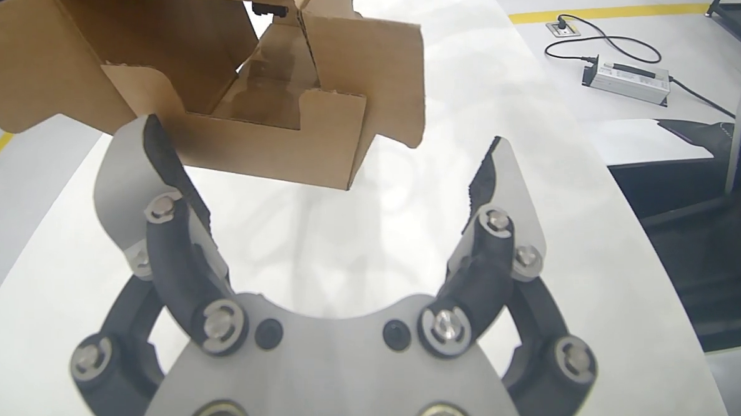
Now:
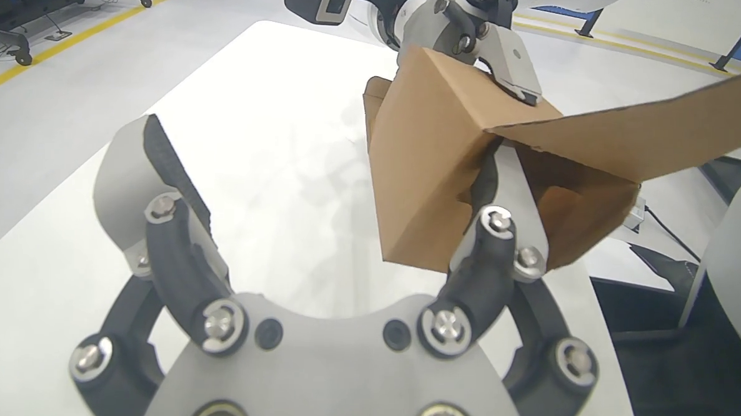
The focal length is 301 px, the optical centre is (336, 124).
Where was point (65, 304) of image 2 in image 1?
[66, 333]
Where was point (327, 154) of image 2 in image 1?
hidden
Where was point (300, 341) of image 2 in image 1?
on the gripper
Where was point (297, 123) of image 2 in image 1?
hidden
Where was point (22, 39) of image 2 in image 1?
hidden
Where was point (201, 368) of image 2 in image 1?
on the gripper
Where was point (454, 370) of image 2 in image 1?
on the gripper
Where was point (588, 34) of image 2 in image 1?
out of view
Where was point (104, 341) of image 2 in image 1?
on the gripper
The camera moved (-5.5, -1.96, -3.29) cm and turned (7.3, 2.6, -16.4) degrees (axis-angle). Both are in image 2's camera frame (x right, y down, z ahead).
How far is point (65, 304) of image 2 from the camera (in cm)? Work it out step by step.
Same point in image 1: (66, 333)
Lens distortion: too large to triangulate
Depth by eye ≈ 23.1 cm
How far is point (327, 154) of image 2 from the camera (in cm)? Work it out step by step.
Same point in image 1: hidden, so can't triangulate
Depth by eye ≈ 40.9 cm
